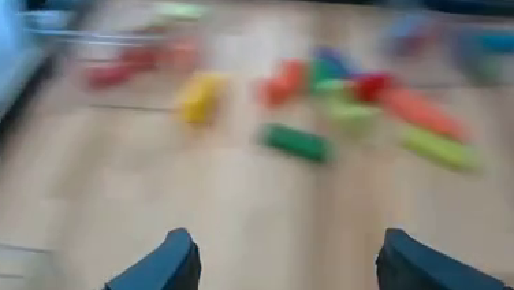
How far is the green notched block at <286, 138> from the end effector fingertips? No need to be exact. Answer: The green notched block at <286, 138> is 36 centimeters away.
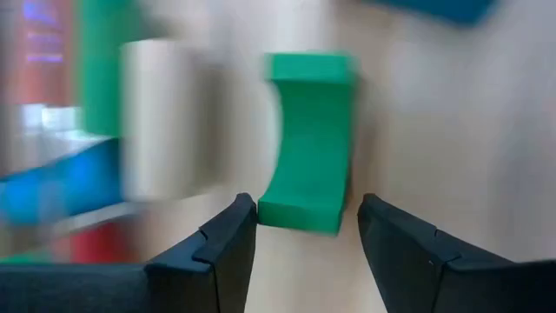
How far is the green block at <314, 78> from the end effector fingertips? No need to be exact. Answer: The green block at <314, 78> is 5 centimeters away.
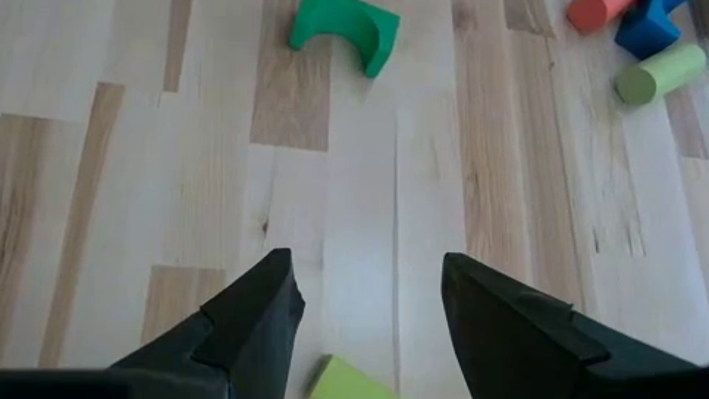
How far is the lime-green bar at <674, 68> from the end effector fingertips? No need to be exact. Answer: The lime-green bar at <674, 68> is 34 centimeters away.
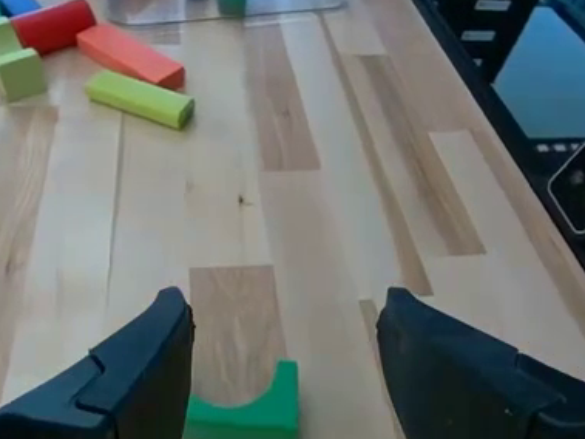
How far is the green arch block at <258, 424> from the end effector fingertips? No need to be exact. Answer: The green arch block at <258, 424> is 10 centimeters away.
